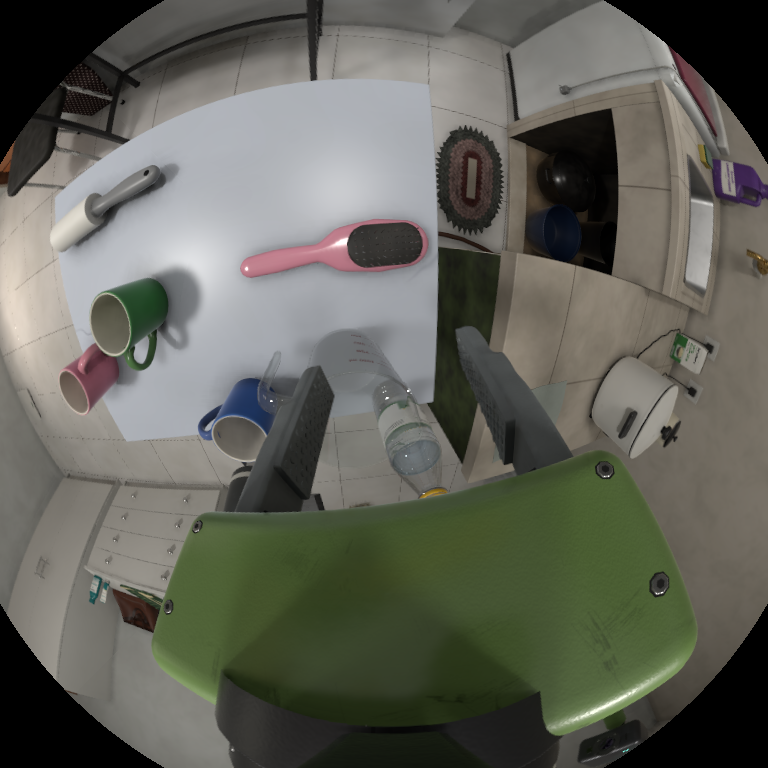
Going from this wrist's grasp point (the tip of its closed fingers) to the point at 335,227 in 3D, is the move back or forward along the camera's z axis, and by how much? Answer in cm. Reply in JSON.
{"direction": "forward", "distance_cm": 13.5}

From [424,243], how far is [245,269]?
21.9 cm

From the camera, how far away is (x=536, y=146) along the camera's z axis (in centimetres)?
75.4

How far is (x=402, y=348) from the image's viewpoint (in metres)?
0.382

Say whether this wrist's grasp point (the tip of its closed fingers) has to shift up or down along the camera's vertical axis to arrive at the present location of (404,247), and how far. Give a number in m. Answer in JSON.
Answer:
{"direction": "up", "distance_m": 0.149}

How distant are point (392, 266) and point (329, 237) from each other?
0.084 metres

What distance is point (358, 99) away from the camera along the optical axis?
192 mm

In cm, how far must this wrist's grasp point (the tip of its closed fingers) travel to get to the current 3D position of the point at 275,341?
24.8

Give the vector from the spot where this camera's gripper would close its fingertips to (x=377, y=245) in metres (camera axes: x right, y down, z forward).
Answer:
(-0.011, -0.148, 0.137)

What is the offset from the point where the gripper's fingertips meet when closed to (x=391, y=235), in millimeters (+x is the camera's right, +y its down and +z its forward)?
(5, -152, 120)

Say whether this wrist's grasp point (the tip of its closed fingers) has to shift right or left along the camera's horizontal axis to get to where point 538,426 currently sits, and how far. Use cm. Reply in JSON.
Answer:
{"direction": "right", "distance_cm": 3.9}

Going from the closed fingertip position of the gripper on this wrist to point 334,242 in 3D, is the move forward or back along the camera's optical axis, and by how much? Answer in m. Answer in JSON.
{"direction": "forward", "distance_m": 0.130}

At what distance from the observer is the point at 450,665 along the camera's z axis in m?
0.020

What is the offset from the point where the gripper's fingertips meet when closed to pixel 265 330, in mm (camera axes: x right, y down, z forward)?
(-162, -58, 181)

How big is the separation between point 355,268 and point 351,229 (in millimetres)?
48

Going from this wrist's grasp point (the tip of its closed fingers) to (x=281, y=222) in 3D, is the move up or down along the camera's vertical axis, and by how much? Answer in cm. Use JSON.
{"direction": "up", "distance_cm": 18.0}

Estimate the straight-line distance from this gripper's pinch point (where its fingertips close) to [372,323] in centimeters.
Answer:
22.0

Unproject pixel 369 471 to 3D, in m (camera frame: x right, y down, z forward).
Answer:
(-0.090, 0.542, 1.590)

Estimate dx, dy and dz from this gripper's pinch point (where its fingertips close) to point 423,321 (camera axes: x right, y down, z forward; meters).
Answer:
(0.052, -0.075, 0.221)

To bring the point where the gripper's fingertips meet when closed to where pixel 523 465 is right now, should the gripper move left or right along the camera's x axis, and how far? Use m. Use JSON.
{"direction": "right", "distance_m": 0.038}
